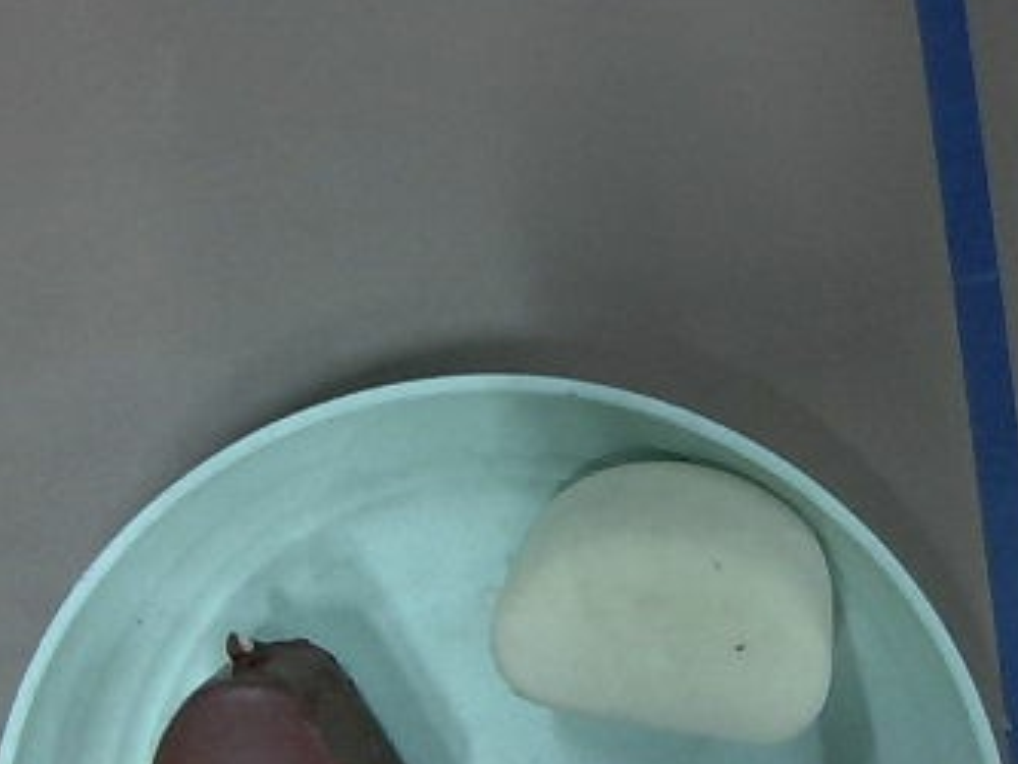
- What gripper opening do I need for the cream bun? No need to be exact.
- For the cream bun, the width is 2 in.
